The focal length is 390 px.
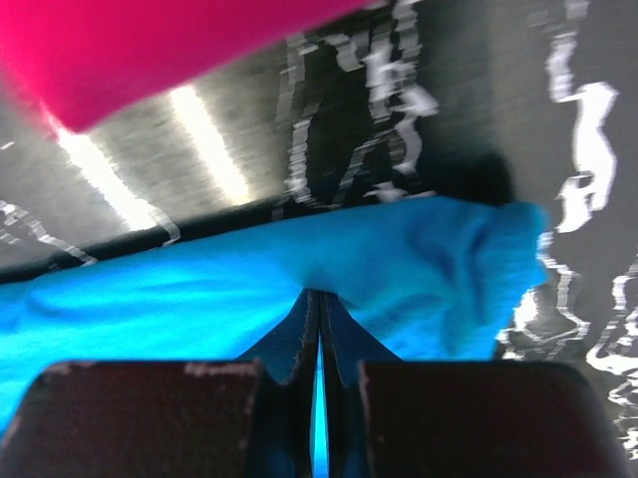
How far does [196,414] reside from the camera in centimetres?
3.2

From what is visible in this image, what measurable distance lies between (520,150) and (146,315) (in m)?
0.142

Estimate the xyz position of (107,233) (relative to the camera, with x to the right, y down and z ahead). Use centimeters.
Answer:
(-7.5, -0.3, 13.4)

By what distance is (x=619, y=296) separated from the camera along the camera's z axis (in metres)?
0.157

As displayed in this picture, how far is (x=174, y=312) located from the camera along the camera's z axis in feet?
0.487

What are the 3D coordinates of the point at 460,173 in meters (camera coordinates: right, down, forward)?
(0.042, -0.021, 0.119)

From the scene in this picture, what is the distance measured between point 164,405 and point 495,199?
0.391 feet

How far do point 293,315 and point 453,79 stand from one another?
77mm

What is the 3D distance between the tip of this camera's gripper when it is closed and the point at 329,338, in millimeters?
55

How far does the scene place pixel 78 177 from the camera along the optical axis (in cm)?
12.0

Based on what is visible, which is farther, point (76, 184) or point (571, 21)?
point (76, 184)

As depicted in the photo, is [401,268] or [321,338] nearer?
[321,338]

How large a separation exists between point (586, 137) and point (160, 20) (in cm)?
11.8

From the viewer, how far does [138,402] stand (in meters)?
0.032

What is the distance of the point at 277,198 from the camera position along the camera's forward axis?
125 mm

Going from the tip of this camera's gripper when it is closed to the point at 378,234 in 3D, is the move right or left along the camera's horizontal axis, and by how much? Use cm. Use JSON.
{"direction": "right", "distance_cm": 1.9}

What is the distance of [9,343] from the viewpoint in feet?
0.516

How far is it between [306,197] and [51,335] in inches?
4.65

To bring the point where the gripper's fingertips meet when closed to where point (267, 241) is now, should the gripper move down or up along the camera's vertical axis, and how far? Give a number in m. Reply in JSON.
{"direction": "up", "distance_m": 0.020}

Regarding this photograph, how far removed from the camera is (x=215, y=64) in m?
0.098

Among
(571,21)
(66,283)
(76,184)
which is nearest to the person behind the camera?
(571,21)

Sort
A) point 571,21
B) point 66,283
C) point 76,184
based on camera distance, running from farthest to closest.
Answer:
point 66,283 > point 76,184 > point 571,21

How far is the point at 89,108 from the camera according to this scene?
0.105 metres

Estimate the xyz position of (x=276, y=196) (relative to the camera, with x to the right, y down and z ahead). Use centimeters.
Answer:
(-1.5, -1.5, 12.4)

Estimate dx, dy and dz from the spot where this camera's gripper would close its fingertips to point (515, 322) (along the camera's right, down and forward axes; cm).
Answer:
(8.5, 1.5, 1.9)

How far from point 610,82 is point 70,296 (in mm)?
185

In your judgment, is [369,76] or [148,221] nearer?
[369,76]
